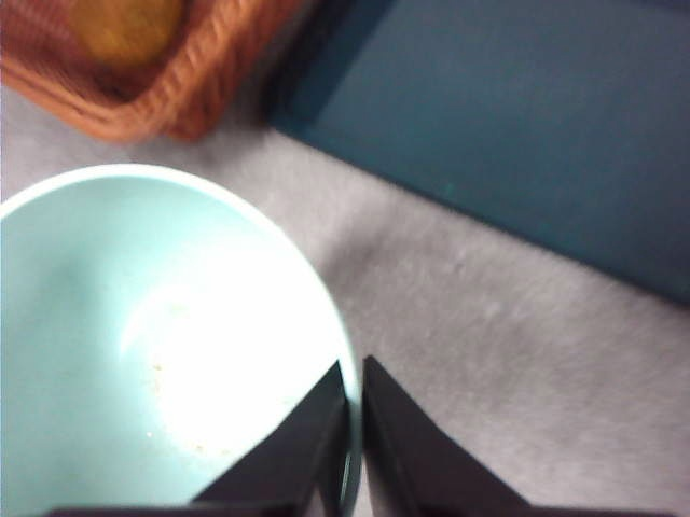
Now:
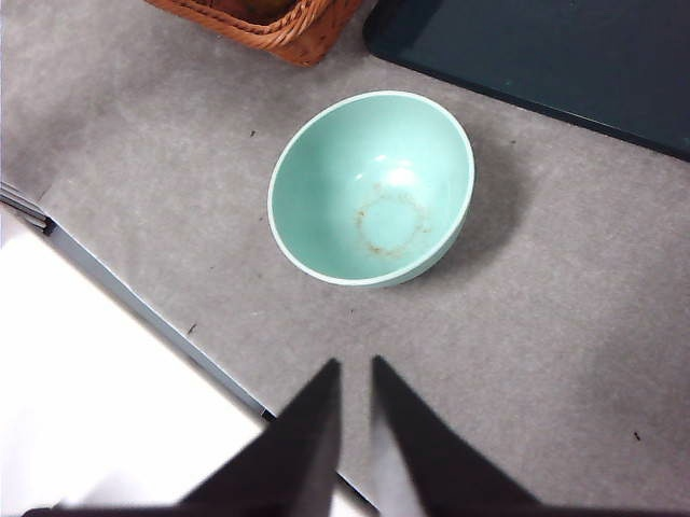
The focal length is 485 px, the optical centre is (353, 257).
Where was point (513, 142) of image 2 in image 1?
[460, 267]
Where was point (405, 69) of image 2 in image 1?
[317, 153]
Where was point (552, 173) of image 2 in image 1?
[511, 315]
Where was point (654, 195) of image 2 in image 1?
[643, 353]
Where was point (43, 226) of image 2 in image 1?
out of view
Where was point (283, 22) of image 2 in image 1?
[136, 105]
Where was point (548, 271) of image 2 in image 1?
[514, 461]
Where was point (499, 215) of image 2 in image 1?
[447, 373]
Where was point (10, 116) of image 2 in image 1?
out of view
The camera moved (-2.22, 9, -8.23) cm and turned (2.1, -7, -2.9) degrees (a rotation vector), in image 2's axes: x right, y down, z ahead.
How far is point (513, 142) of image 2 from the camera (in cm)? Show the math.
Same point in image 1: (460, 267)
Lens distortion: small
With the camera's turn undone = (460, 267) rotated by (-2.1, 7, 2.9) degrees = (523, 293)
Parallax in y = 293 - 142 = 151 px
Pixels from centre = 293 - 257 = 36 px
Depth = (focal length * move down - pixels from centre * move ahead) / parallax = (485 * 9 - 36 * (-8.23)) / 151 = (4365 - (-296.28)) / 151 = 4661.28 / 151 = 30.9 cm
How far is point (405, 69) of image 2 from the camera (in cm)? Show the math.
Same point in image 1: (317, 153)
Lens distortion: small
With the camera's turn undone = (317, 153) rotated by (-2.1, 7, 2.9) degrees = (381, 171)
Parallax in y = 171 - 69 = 102 px
Pixels from centre = 171 - 257 = -86 px
Depth = (focal length * move down - pixels from centre * move ahead) / parallax = (485 * 9 - (-86) * (-8.23)) / 102 = (4365 - 707.78) / 102 = 3657.22 / 102 = 35.9 cm
